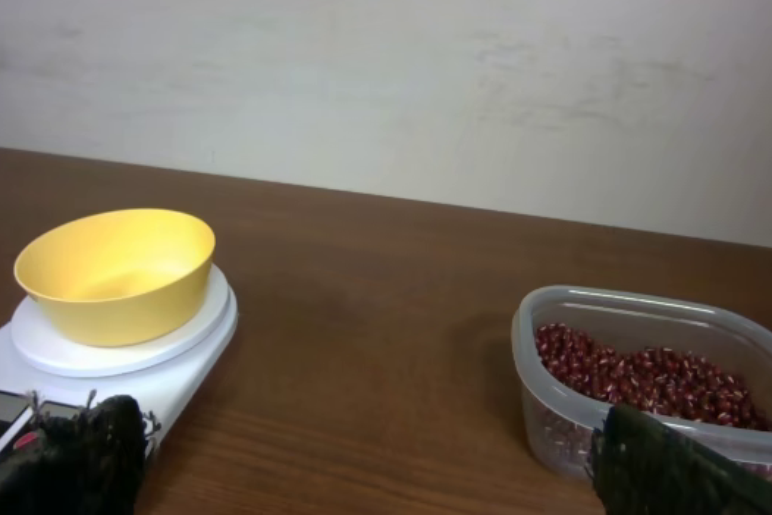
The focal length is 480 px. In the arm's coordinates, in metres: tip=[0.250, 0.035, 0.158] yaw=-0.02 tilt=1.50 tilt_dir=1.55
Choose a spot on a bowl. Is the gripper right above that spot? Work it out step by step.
Bowl: at (113, 270)
Spot straight below the gripper: below the image
Offset right in the image ≈ -0.195 m
Offset up in the image ≈ 0.240 m
Image right, in the arm's axes = (cos(yaw), sin(yaw)) = (cos(-0.02), sin(-0.02)) = (1.000, -0.020)
Image up, in the arm's axes = (-sin(yaw), cos(yaw)) = (0.020, 1.000)
Move = offset right · image right + offset up · image up = -0.195 · (1.000, -0.020) + 0.240 · (0.020, 1.000) = (-0.190, 0.244) m
Target = tip + move = (0.250, 0.035) + (-0.190, 0.244) = (0.060, 0.279) m
Distance to move = √((-0.190)² + 0.244²) = 0.309 m
Lined up (within 0.02 m)? 0.309 ≥ 0.02, so no
